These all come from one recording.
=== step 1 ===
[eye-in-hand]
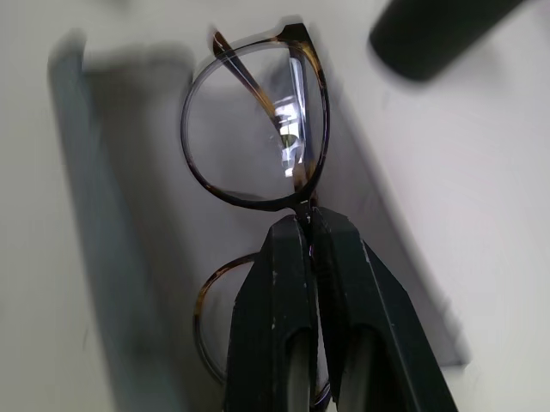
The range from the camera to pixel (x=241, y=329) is 60 mm.
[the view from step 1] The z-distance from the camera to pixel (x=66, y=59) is 148 mm.
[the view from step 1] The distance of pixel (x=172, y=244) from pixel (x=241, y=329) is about 73 mm.
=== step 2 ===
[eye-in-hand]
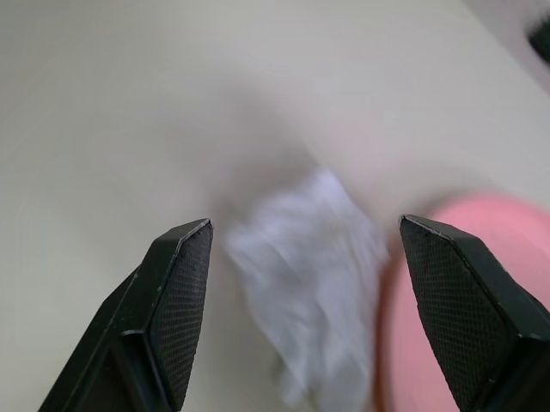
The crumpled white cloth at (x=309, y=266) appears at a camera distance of 149 mm.
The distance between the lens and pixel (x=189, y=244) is 80 mm.
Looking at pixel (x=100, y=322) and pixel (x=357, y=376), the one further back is pixel (x=357, y=376).
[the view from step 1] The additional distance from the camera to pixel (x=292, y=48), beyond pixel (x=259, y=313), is 52 mm.
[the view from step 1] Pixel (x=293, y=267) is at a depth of 68 mm.
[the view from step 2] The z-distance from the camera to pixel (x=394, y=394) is 141 mm.
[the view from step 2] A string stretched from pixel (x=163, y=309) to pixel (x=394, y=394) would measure 122 mm.
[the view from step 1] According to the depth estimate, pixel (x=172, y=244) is 126 mm from the camera.
